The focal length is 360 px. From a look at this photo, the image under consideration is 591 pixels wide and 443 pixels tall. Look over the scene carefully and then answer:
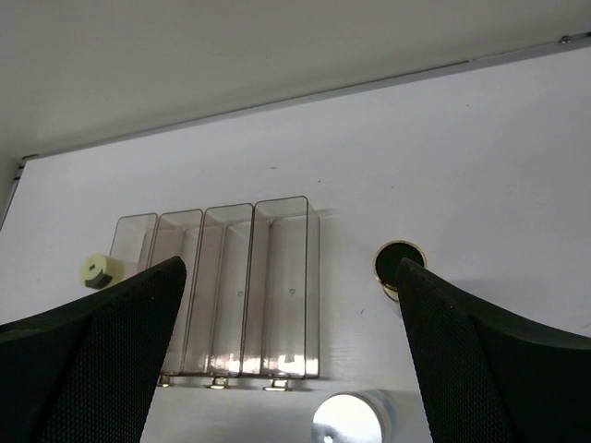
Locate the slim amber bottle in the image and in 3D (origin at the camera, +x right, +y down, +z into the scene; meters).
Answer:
(389, 259), at (0.071, 0.034, 0.303)

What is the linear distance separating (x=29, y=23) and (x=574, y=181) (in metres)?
0.766

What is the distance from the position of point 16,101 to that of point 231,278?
539mm

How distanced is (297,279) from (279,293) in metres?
0.032

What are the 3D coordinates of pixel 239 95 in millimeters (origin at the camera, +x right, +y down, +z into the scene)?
(-115, -222, 649)

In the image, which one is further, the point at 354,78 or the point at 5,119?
the point at 5,119

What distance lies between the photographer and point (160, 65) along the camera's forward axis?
58.3 cm

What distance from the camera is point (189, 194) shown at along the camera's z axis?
2.050ft

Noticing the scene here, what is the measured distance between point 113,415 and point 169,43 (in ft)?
1.872

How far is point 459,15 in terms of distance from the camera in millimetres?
502

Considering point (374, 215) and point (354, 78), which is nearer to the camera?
point (374, 215)

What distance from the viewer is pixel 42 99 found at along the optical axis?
0.658m

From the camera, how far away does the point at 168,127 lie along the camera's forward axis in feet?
2.329

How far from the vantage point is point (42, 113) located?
27.34 inches

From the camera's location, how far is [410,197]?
50.0cm

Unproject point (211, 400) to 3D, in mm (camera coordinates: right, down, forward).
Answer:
(-123, 240, 476)

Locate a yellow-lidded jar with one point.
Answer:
(100, 270)

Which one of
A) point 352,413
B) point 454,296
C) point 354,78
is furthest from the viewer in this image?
point 354,78

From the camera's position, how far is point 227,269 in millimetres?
544

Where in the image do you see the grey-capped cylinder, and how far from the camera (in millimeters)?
(351, 417), 287 millimeters
